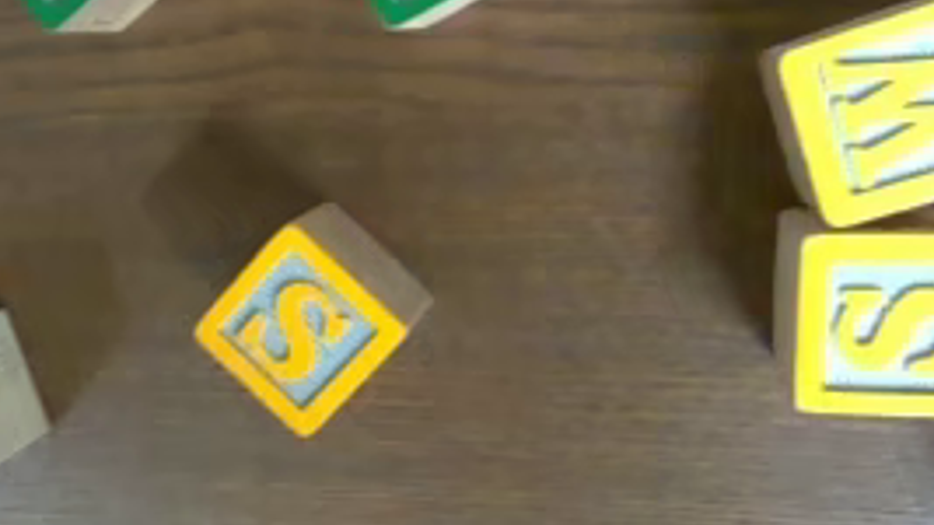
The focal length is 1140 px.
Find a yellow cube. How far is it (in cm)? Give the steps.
Location: (893, 110)
Opposite edges: (867, 20), (921, 205)
Size in the image = sqrt((921 - 867)^2 + (205 - 20)^2) = 193 px
Physical size: about 3.1 cm
Depth = focal length * physical size / size in the image = 1140 * 3.1 / 193 = 18.3 cm
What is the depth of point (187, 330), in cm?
25.1
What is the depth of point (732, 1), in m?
0.21
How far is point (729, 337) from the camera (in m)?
0.22
